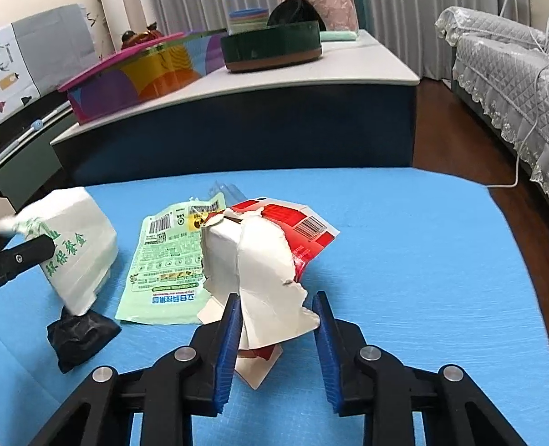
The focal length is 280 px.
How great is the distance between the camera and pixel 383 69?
259 mm

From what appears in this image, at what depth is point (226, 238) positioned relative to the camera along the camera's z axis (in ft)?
0.409

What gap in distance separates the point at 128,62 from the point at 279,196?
284 millimetres

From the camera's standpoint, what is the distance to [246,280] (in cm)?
11.7

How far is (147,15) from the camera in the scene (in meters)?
1.420

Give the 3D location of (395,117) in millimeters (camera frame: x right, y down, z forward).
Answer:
(120, -106, 246)

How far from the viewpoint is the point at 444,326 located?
14.4 cm

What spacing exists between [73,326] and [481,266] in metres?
0.318

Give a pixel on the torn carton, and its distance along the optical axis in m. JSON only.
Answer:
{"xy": [258, 264], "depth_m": 0.115}

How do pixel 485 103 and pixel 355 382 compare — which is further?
pixel 485 103

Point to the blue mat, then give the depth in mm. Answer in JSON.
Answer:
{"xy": [413, 254], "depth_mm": 192}

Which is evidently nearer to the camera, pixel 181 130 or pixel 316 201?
pixel 316 201

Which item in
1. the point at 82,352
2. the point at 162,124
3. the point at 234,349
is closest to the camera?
the point at 234,349

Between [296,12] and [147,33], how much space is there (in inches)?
13.61

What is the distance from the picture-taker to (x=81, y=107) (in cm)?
36.5

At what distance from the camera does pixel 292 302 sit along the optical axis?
0.104 meters

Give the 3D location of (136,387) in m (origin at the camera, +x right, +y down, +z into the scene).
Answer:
(-0.040, 0.047, 0.063)

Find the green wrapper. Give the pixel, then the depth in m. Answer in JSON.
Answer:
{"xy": [168, 264], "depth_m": 0.225}

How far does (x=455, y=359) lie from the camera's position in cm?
12.6

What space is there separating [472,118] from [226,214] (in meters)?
1.496
